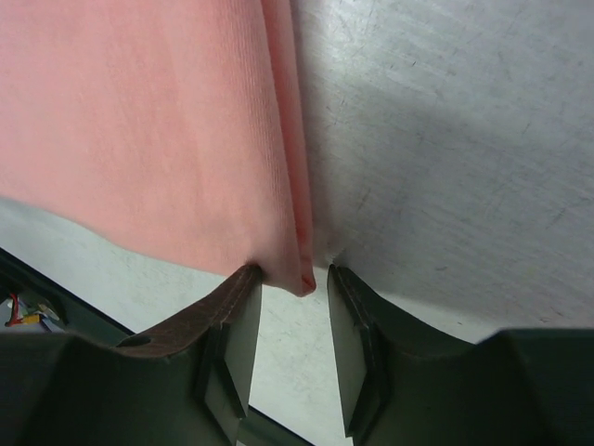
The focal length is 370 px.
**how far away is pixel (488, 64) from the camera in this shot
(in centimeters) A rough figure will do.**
approx. 8 centimeters

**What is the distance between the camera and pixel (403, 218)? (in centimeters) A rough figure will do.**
approx. 12 centimeters

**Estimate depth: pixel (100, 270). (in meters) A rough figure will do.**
approx. 0.28 meters

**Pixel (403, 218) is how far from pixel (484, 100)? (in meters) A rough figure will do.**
approx. 0.04 meters

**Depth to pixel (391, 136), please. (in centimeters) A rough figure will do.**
approx. 10 centimeters

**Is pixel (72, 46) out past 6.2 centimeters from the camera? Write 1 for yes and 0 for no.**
1

